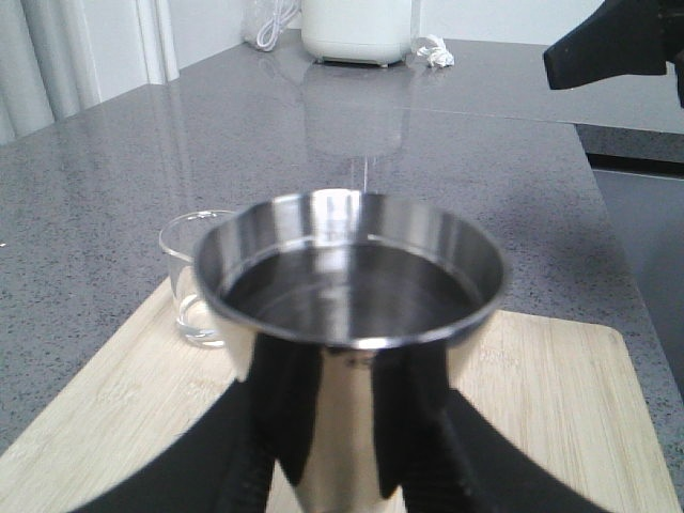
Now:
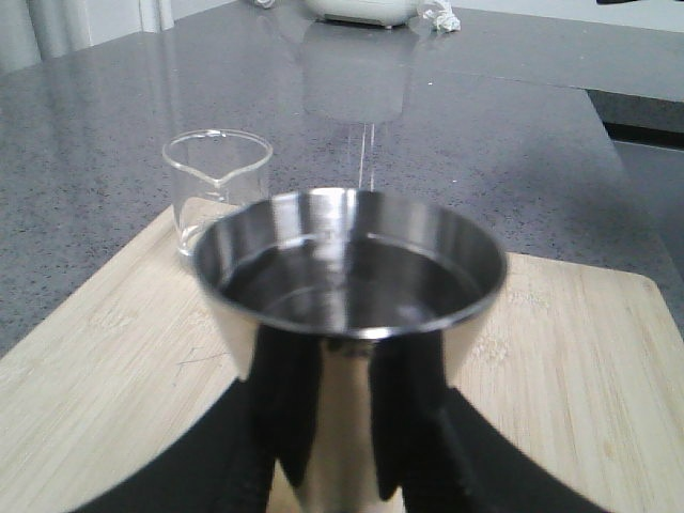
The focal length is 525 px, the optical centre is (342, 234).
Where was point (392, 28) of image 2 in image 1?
[388, 66]
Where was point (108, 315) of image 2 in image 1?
[114, 389]
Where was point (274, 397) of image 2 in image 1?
on the gripper
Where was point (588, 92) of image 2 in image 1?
[576, 127]
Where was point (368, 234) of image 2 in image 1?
moved
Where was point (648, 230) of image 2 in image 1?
[623, 274]
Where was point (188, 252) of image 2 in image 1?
[186, 323]
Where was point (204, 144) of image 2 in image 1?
[198, 226]
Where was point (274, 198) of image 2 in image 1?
moved
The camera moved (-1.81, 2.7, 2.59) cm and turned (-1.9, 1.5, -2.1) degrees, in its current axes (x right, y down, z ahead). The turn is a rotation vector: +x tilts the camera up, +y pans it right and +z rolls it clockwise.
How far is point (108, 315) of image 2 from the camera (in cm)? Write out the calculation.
In image 1: (114, 389)
Lens distortion: small
With the camera's turn undone = (114, 389) rotated by (1.9, -1.5, 2.1) degrees = (94, 363)
Disparity in y = 363 - 315 = 48 px
Pixels from centre = 363 - 234 = 129 px
Depth = (focal length · move down - pixels from centre · move ahead) / disparity = (525 · 2.7 - 129 · 2.59) / 48 = (1417.5 - 334.11) / 48 = 1083.39 / 48 = 22.6 cm
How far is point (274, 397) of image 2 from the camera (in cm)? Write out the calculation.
In image 1: it moves with the camera, so can't triangulate
Depth by eye ≈ 7.2 cm
